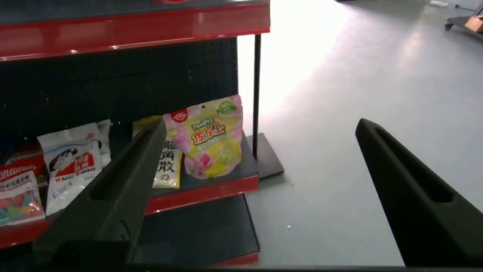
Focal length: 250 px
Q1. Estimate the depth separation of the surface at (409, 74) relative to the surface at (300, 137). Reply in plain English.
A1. It's 484mm deeper.

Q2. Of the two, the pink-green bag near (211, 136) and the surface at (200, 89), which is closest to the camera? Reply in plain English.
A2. The closer one is the pink-green bag near (211, 136).

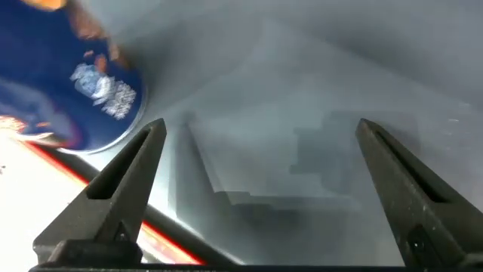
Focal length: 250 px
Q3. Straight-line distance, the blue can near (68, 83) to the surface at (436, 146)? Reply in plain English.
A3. About 181mm apart.

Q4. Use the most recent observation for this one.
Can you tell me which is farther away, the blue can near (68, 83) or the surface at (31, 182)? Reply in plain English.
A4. The surface at (31, 182) lies farther out.

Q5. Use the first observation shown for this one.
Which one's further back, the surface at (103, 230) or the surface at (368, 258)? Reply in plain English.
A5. The surface at (368, 258) is deeper.

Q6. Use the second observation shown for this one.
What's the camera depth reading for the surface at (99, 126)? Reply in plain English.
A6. 129mm from the camera.

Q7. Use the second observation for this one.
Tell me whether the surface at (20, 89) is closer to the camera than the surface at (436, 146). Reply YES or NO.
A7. YES.

